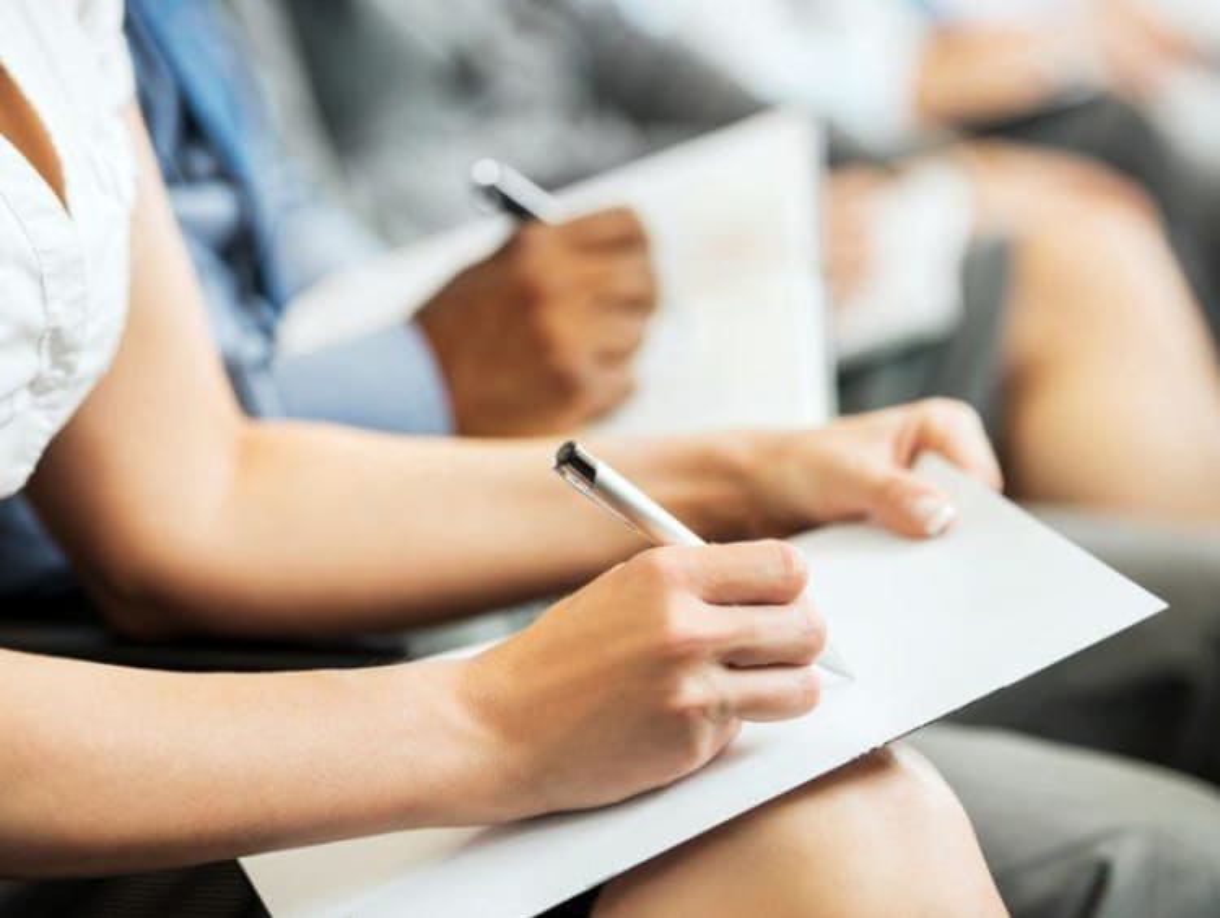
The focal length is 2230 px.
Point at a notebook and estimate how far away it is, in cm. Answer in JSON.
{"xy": [701, 271], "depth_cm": 115.7}
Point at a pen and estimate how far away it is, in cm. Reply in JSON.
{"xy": [640, 513], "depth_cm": 81.0}
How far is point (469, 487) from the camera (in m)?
0.95
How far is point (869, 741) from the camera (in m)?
0.79
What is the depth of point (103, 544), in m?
0.93
